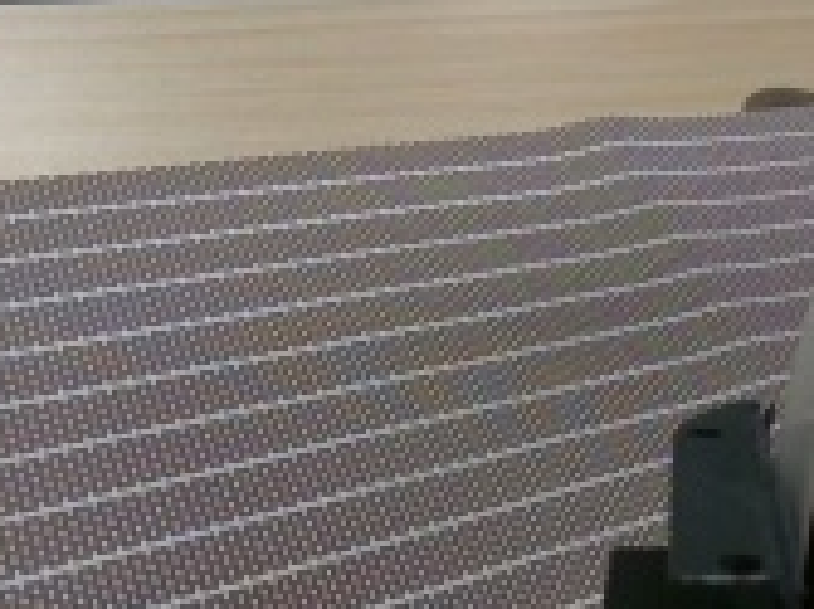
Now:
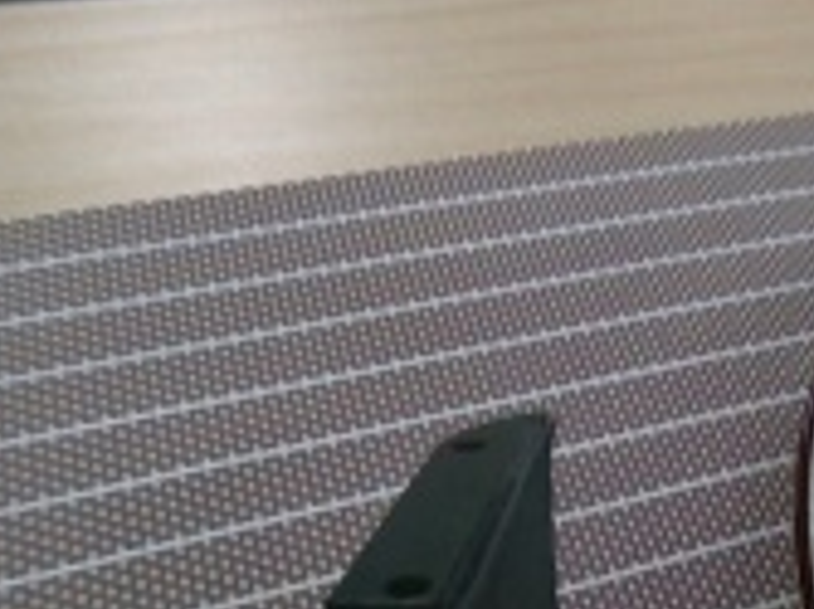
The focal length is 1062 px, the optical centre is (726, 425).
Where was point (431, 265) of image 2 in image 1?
[156, 252]
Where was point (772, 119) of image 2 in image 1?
[477, 137]
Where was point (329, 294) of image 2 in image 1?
[56, 275]
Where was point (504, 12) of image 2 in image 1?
[231, 39]
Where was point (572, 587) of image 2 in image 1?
[280, 510]
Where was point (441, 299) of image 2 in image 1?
[164, 280]
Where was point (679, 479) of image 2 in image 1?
[379, 425]
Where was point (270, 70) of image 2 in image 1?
out of view
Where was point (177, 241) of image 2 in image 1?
out of view
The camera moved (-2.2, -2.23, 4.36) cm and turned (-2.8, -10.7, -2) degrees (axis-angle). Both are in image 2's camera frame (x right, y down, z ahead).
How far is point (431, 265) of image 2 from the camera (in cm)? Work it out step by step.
In image 1: (156, 252)
Lens distortion: small
Corrected for the turn = (156, 252) rotated by (2.8, 10.7, 2) degrees = (393, 198)
Shift in y = 198 − 265 = -67 px
Pixels from centre = 198 − 425 = -227 px
Depth = (focal length × move down − pixels from centre × move ahead) ÷ shift = (1062 × (-2.23) − (-227) × 4.36) ÷ (-67) = (-2368.26 − (-989.72)) ÷ (-67) = -1378.54 ÷ (-67) = 20.6 cm
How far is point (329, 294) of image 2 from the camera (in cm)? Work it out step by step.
In image 1: (56, 275)
Lens distortion: small
Corrected for the turn = (56, 275) rotated by (2.8, 10.7, 2) degrees = (308, 219)
Shift in y = 219 − 294 = -75 px
Pixels from centre = 219 − 425 = -206 px
Depth = (focal length × move down − pixels from centre × move ahead) ÷ shift = (1062 × (-2.23) − (-206) × 4.36) ÷ (-75) = (-2368.26 − (-898.16)) ÷ (-75) = -1470.1 ÷ (-75) = 19.6 cm
